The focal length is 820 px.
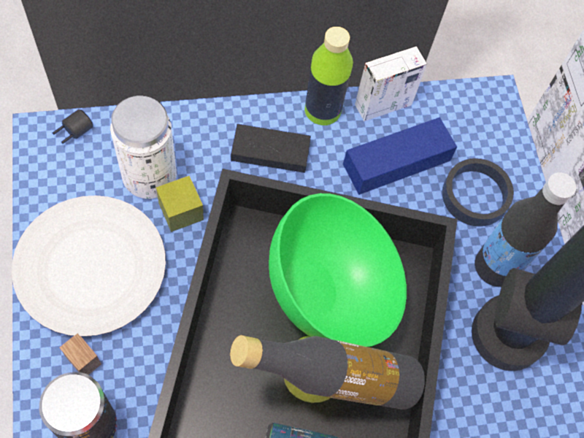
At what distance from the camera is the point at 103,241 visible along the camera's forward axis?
41.26 inches

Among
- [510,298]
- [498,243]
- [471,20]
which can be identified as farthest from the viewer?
[471,20]

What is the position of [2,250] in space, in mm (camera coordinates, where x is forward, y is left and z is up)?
(1789, 631, -68)

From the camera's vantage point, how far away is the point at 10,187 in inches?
72.95

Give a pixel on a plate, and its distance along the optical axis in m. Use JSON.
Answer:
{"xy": [88, 266], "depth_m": 1.032}

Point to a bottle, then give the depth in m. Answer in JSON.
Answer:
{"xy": [328, 78], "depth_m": 1.047}

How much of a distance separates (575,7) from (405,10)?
91.2 cm

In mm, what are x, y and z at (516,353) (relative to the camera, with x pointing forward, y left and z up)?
(993, -272, -163)

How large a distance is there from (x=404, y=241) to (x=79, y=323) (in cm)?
42.6

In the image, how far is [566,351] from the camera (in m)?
1.036

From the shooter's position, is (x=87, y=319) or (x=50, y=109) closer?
(x=87, y=319)

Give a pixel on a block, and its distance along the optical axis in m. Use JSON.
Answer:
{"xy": [80, 355], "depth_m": 0.949}

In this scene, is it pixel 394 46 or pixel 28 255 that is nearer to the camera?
pixel 28 255

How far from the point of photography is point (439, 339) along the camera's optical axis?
95.1 cm

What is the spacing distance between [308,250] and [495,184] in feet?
0.980

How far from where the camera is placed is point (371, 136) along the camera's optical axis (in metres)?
1.148

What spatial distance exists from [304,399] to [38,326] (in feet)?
1.107

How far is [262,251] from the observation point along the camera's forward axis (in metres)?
1.059

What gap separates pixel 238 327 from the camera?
1014mm

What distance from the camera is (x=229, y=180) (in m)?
1.024
